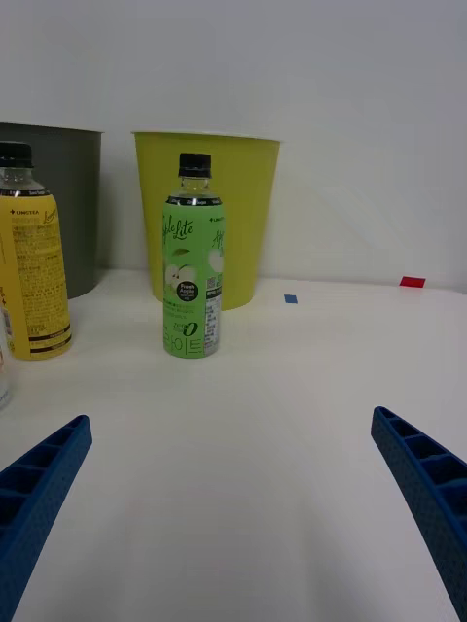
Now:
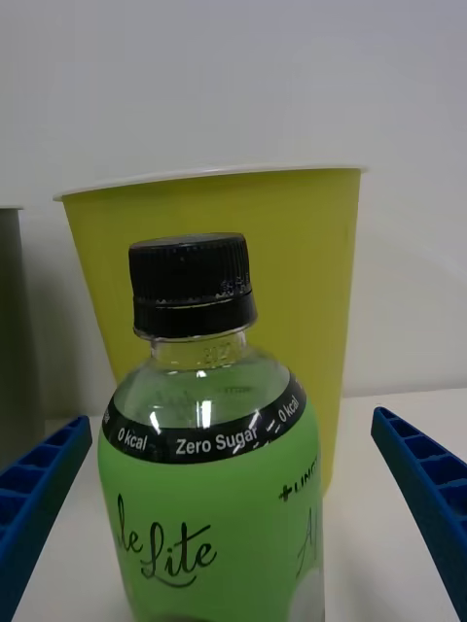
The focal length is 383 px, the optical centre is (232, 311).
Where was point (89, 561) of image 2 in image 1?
[124, 312]
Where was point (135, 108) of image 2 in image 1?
[169, 82]
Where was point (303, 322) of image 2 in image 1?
[237, 208]
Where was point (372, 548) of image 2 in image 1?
[255, 321]
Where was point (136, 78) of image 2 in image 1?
[172, 65]
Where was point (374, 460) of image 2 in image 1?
[272, 300]
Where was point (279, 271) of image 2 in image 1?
[228, 182]
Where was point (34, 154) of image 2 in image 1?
[104, 100]
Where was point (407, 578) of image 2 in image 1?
[266, 328]
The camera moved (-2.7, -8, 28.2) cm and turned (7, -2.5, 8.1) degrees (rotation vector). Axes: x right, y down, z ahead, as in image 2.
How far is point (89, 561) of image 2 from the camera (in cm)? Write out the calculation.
Match in image 1: (124, 312)
Lens distortion: small
With the camera's turn undone = (124, 312) rotated by (-7, 2.5, -8.1) degrees = (145, 373)
Disparity in y = 373 − 561 = -188 px
Pixels from centre = 373 − 311 = 62 px
Depth = (focal length × move down − pixels from centre × move ahead) / disparity = (383 × (-8) − 62 × 28.2) / (-188) = (-3064 − 1748.4) / (-188) = -4812.4 / (-188) = 25.6 cm
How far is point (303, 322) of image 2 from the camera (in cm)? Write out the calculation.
Match in image 1: (237, 208)
Lens distortion: small
With the camera's turn undone = (237, 208) rotated by (-7, 2.5, -8.1) degrees = (242, 256)
Disparity in y = 256 − 322 = -66 px
Pixels from centre = 256 − 311 = -55 px
Depth = (focal length × move down − pixels from centre × move ahead) / disparity = (383 × (-8) − (-55) × 28.2) / (-66) = (-3064 − (-1551)) / (-66) = -1513 / (-66) = 22.9 cm
